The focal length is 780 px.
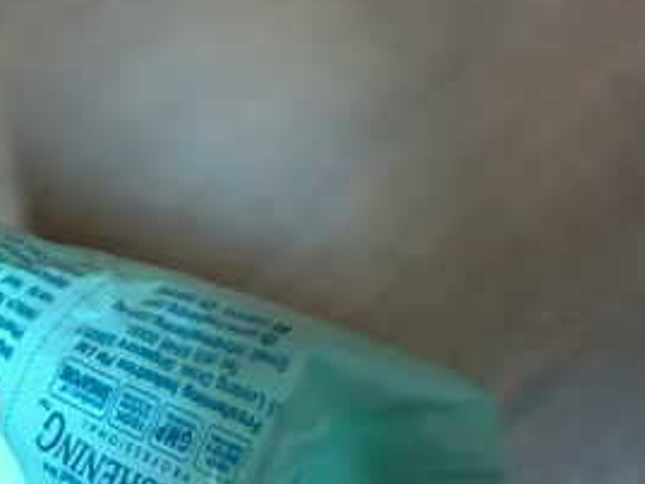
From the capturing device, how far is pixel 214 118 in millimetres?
207

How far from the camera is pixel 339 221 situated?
0.681 feet

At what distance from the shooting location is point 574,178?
8.13 inches

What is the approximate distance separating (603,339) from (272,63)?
0.108m

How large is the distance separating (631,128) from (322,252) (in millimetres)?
79

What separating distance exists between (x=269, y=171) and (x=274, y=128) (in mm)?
11

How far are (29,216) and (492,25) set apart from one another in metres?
0.130

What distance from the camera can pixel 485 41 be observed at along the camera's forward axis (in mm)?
206

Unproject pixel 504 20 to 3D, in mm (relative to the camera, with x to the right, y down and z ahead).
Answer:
(43, -54, 206)

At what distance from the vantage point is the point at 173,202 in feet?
0.681

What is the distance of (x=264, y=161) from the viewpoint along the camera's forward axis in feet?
0.679

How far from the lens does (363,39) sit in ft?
0.676

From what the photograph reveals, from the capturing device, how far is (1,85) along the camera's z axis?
0.207 meters

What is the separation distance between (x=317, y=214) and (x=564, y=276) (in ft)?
0.205

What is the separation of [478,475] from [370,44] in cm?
11.3

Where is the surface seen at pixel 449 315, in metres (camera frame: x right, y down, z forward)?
(0.031, 0.019, 0.208)

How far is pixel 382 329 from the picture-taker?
20.8 centimetres

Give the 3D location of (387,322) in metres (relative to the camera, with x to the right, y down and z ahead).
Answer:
(0.016, 0.021, 0.208)
